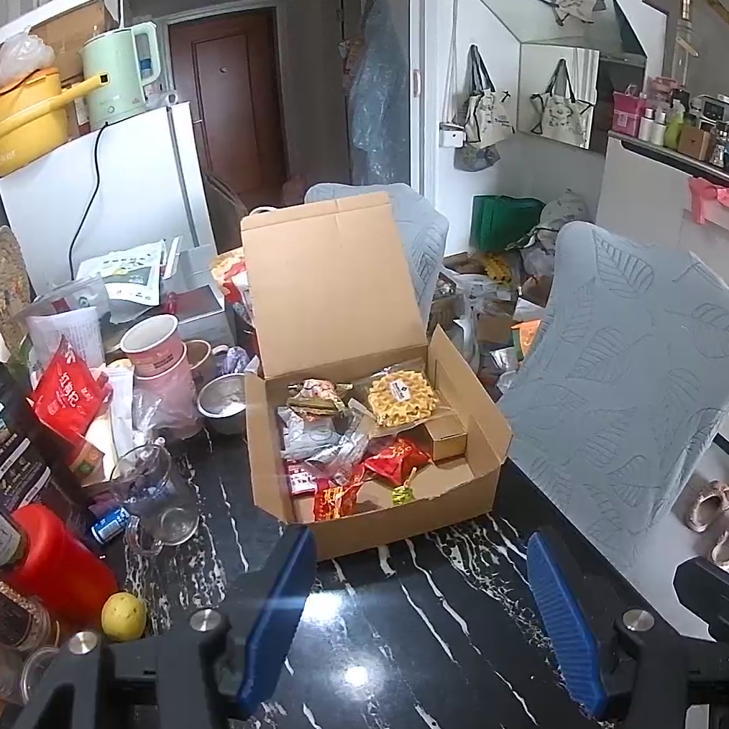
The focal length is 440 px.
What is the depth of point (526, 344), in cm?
158.1
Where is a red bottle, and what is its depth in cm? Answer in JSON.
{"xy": [60, 565], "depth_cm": 32.2}
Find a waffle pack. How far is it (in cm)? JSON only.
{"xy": [402, 399], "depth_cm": 55.8}
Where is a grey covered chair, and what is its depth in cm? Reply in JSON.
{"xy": [643, 377], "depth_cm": 68.5}
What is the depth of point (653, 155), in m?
1.24
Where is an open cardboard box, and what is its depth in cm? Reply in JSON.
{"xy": [405, 529], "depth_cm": 47.4}
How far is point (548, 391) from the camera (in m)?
0.82
